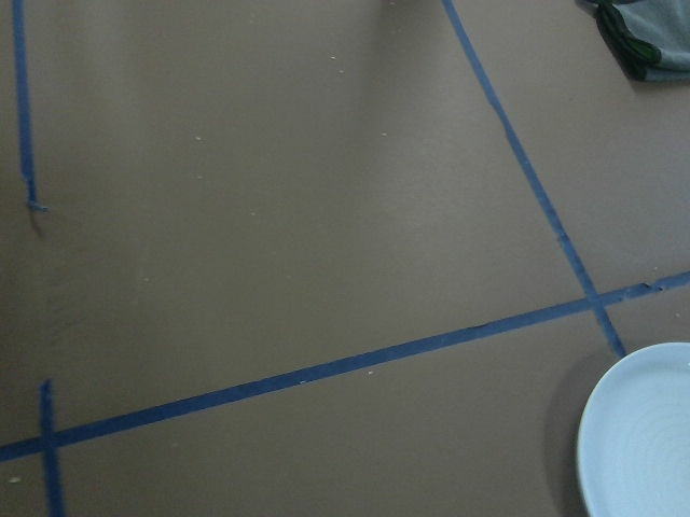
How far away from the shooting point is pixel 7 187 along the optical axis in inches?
15.11

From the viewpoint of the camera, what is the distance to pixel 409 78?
0.459 m

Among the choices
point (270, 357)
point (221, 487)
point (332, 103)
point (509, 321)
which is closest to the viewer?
point (221, 487)

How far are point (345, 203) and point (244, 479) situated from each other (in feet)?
0.705

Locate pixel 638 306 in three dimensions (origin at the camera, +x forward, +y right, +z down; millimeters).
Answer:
(391, 229, 35)

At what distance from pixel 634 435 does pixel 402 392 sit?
0.541 feet

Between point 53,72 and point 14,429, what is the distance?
0.959ft

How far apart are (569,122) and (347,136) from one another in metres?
0.204

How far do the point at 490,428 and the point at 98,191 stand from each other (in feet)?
1.116

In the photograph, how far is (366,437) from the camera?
337 millimetres

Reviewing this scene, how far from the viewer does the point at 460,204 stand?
41.2 cm

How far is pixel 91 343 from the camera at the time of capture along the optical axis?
0.346m

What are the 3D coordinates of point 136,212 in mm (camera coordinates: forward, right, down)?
(385, -161, -38)

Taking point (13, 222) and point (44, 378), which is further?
point (13, 222)

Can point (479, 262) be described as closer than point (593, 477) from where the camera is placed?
No

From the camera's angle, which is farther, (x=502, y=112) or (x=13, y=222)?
(x=502, y=112)

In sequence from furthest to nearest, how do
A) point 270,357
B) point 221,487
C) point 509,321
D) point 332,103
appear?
1. point 332,103
2. point 509,321
3. point 270,357
4. point 221,487

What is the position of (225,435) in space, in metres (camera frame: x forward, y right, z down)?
(0.330, -0.079, 0.115)

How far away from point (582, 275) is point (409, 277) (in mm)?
140

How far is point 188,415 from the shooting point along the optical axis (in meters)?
0.333

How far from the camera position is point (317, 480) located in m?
0.325

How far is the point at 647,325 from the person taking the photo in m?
0.386

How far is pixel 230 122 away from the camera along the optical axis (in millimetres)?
423
